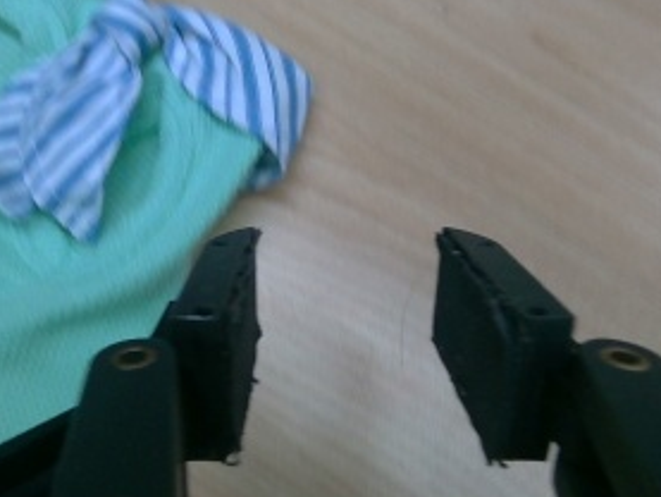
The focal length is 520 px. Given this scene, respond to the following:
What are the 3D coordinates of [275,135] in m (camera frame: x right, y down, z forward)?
(-0.018, -0.036, 0.164)

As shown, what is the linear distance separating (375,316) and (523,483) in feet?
0.209

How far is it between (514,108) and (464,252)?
125 mm

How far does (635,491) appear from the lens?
52 millimetres

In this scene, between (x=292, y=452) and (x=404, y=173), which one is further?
(x=404, y=173)

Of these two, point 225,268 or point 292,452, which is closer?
point 225,268

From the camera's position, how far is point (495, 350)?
0.077m

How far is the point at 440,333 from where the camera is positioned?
0.105 m

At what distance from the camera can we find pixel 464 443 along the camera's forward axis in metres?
0.156

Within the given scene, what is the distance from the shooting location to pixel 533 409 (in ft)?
0.244

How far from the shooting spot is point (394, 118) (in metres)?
0.192

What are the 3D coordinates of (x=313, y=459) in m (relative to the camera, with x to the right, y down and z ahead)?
(-0.005, 0.061, 0.152)

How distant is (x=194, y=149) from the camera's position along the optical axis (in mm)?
160

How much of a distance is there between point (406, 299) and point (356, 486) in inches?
2.27

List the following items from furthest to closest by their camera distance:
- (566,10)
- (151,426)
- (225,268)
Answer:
(566,10) > (225,268) > (151,426)

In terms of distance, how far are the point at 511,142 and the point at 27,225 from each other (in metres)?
0.169

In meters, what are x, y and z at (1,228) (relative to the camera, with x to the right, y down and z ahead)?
(-0.106, -0.007, 0.160)

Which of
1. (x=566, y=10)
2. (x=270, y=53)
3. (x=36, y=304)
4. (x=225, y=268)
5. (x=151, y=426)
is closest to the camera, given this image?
(x=151, y=426)

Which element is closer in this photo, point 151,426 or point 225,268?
point 151,426

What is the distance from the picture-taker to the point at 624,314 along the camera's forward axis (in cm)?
17.4

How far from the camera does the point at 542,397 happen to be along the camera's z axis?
74 mm

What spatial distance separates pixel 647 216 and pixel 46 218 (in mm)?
203

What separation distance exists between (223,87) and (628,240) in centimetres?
14.8
